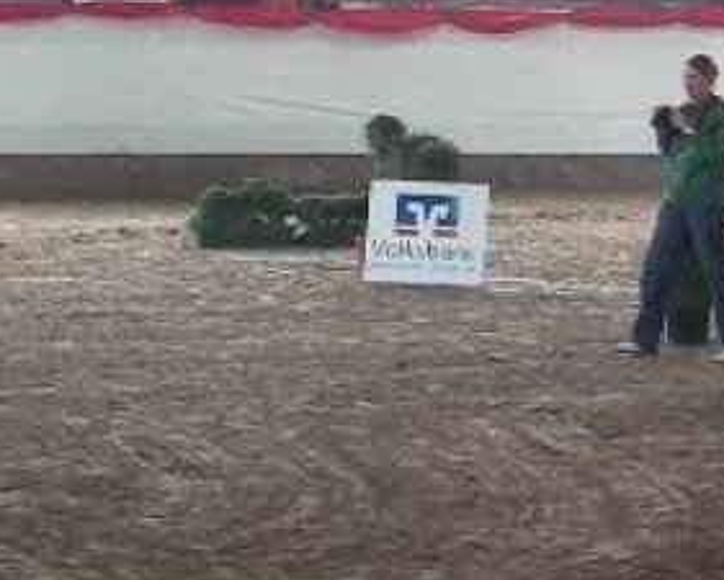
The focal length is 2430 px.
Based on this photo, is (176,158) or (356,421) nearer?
(356,421)

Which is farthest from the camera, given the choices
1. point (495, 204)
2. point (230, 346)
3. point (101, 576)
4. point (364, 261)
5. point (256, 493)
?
point (495, 204)

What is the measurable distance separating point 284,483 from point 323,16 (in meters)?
17.7

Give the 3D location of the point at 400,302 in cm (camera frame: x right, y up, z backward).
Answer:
(25, -8, -1538)

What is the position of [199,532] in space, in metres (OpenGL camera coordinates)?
(-0.56, -0.84, -8.43)

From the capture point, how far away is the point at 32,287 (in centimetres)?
1630

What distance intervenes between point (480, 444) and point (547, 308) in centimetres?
514

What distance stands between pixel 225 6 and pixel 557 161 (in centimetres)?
411

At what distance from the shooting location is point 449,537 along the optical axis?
331 inches

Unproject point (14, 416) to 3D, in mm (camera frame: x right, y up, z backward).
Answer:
(-1552, -564, -10860)

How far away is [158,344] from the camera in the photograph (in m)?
13.4

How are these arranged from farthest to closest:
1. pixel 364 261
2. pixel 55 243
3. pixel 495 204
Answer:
pixel 495 204, pixel 55 243, pixel 364 261

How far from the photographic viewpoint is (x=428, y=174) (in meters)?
20.0

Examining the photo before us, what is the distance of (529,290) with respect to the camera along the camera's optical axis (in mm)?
16343

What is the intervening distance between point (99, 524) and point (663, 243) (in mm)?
5417

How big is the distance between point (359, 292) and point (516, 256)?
3.17 meters

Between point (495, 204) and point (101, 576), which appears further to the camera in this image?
point (495, 204)

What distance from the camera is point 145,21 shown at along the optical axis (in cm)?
2632

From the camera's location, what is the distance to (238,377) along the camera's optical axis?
12.1 m

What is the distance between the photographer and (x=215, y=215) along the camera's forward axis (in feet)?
63.2

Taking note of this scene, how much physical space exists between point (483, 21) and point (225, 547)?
1919 centimetres

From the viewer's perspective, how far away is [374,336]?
13726mm

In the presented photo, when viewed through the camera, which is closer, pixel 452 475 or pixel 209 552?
pixel 209 552
